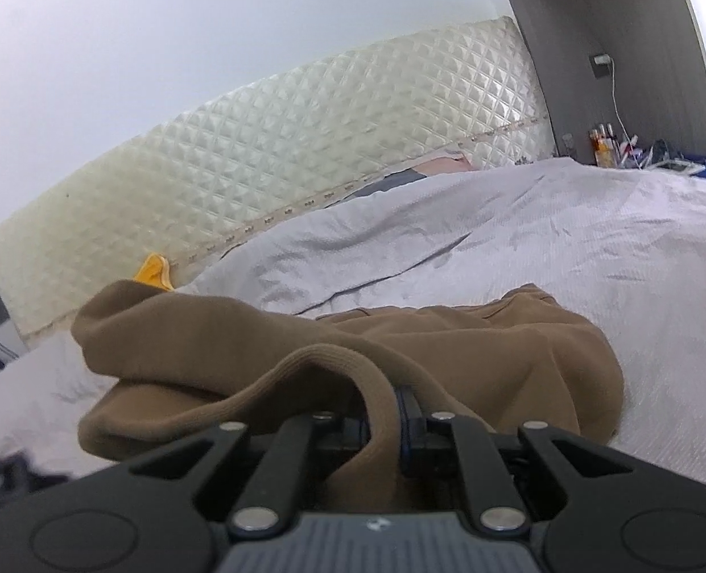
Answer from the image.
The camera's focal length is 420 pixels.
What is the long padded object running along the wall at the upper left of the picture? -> It is a bed's headboard with a diamond-quilted pattern.
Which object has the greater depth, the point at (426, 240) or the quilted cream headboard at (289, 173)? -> The quilted cream headboard at (289, 173) is further.
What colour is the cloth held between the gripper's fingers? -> Brown
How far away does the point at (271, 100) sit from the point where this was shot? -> That's 1.072 m.
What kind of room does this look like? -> It looks like a bedroom, with a bed taking up most of the view.
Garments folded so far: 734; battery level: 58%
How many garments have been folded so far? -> So far, 734 garments have been folded.
